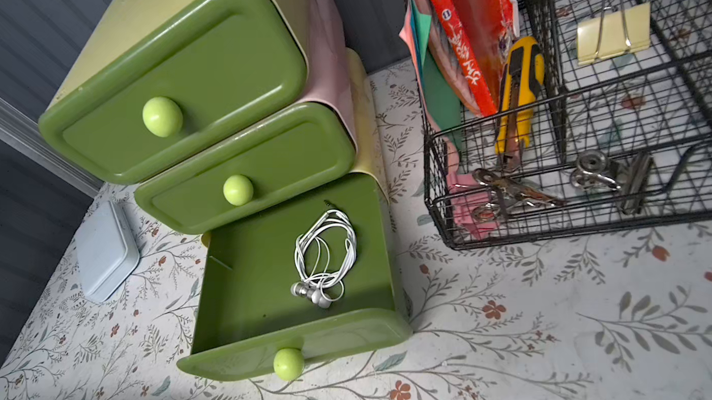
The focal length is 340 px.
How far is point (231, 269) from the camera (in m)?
0.383
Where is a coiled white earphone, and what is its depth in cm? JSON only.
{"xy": [315, 284], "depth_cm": 32.9}
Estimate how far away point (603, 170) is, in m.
0.251
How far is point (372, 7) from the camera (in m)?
0.446
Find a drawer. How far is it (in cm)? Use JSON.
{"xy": [291, 152], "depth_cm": 26.0}
